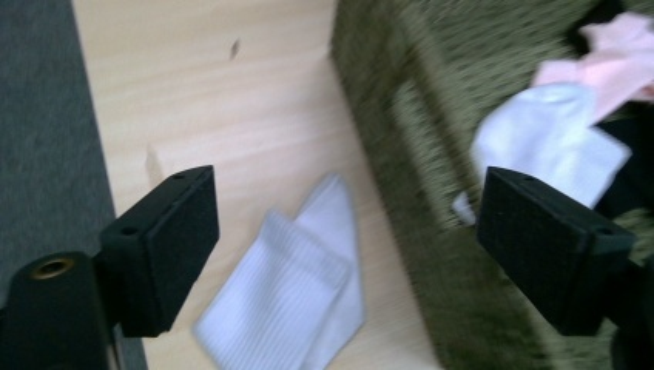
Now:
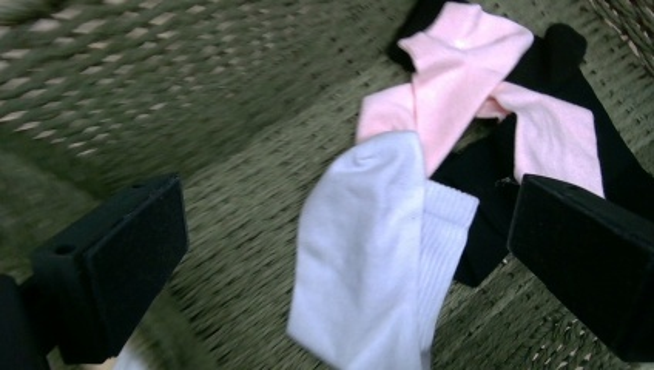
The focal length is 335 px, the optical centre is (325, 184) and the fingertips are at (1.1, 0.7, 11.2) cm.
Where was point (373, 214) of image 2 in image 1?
[547, 135]
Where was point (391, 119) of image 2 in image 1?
[562, 81]
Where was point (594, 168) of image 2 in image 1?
out of view
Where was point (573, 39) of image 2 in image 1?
out of view
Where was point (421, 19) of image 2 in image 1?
[600, 18]
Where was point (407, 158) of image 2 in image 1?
[583, 103]
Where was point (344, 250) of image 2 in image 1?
[514, 157]
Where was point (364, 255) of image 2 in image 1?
[534, 161]
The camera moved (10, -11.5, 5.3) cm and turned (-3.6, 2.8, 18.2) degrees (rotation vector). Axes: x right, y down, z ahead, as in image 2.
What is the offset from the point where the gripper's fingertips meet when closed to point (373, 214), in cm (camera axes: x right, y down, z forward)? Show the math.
In image 1: (547, 135)
Lens distortion: small
Without the rotation = (547, 135) rotated by (3.6, -2.8, -18.2) degrees = (499, 51)
Shift in y = 51 - 214 = -163 px
Pixels from centre = 51 - 184 = -133 px
Depth = (focal length · move down - pixels from centre · move ahead) / shift = (335 · (-11.5) - (-133) · 5.3) / (-163) = (-3852.5 - (-704.9)) / (-163) = -3147.6 / (-163) = 19.3 cm
Right of the camera = (x - centre x) · depth / focal length = (373 - 325) · 19.3 / 335 = 2.8 cm
Down from the camera = (y - centre y) · depth / focal length = (214 - 184) · 19.3 / 335 = 1.7 cm
Offset = (right, down, depth) - fingertips = (2.8, 1.7, 19.3) - (1.1, 0.7, 11.2) = (1.7, 1.0, 8.1) cm
Between the fingers? no
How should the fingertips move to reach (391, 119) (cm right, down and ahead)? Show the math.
In image 1: (562, 81)
Lens distortion: small
Without the rotation = (562, 81) rotated by (3.6, -2.8, -18.2) degrees = (498, -6)
Shift in y = -6 - 119 = -125 px
Pixels from centre = -6 - 184 = -190 px
Depth = (focal length · move down - pixels from centre · move ahead) / shift = (335 · (-11.5) - (-190) · 5.3) / (-125) = (-3852.5 - (-1007)) / (-125) = -2845.5 / (-125) = 22.8 cm
Right of the camera = (x - centre x) · depth / focal length = (391 - 325) · 22.8 / 335 = 4.5 cm
Down from the camera = (y - centre y) · depth / focal length = (119 - 184) · 22.8 / 335 = -4.4 cm
Offset = (right, down, depth) - fingertips = (4.5, -4.4, 22.8) - (1.1, 0.7, 11.2) = (3.4, -5.1, 11.6) cm
Between the fingers? no
